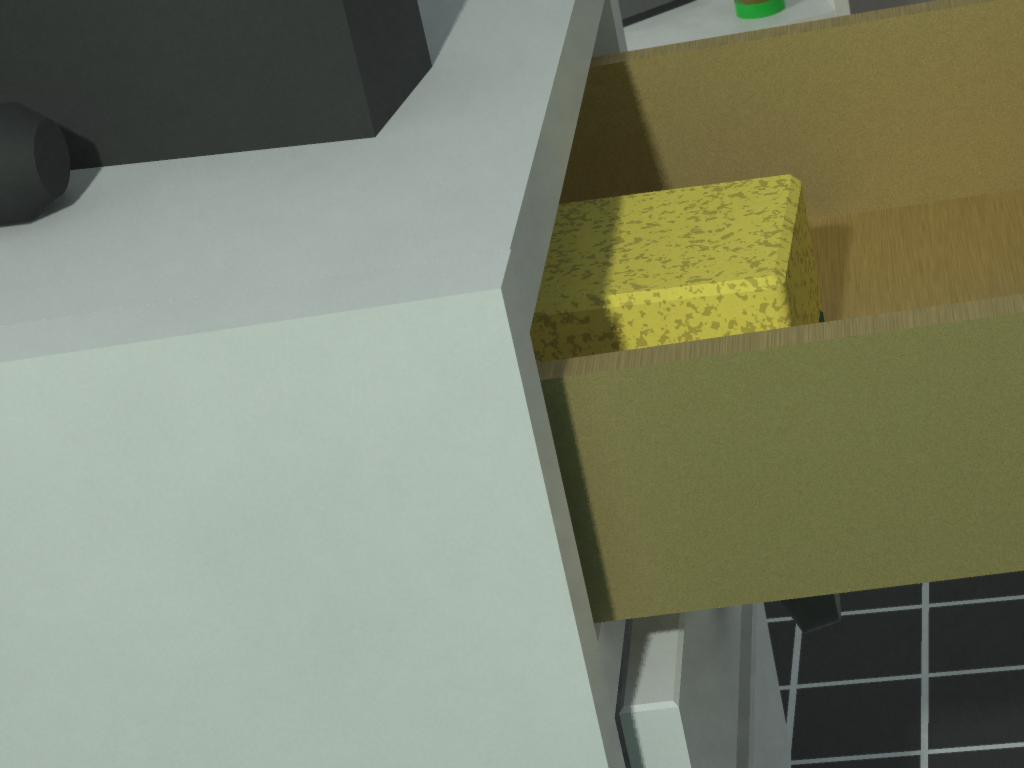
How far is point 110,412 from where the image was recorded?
1.432 ft

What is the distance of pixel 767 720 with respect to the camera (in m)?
0.660

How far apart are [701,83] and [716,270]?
120 mm

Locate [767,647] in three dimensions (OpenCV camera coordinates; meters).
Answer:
(0.072, 0.075, 0.690)

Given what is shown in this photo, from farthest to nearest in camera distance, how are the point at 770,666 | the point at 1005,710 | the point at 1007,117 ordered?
the point at 1005,710 → the point at 770,666 → the point at 1007,117

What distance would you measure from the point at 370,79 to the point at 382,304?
0.098 metres

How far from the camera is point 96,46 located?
51.4cm

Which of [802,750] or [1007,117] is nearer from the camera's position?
[1007,117]

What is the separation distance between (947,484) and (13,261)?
18.8cm

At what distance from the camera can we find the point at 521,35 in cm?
55.2

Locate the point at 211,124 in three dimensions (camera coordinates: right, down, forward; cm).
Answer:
(-6.4, -5.5, 51.5)

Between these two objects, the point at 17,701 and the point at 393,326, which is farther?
the point at 17,701

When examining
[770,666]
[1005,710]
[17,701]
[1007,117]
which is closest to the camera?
[17,701]

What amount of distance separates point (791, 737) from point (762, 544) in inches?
18.01

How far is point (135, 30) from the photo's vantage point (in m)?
0.510

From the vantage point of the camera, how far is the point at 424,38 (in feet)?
1.772

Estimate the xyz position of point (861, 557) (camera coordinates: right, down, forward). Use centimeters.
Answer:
(6.7, 3.3, 46.6)

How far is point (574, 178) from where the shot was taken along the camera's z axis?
2.084 feet

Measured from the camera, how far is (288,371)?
42.9cm

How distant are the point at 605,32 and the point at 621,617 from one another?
0.690 ft

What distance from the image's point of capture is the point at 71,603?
1.494 ft

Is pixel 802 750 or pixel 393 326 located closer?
pixel 393 326

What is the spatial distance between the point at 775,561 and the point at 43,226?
0.538 feet
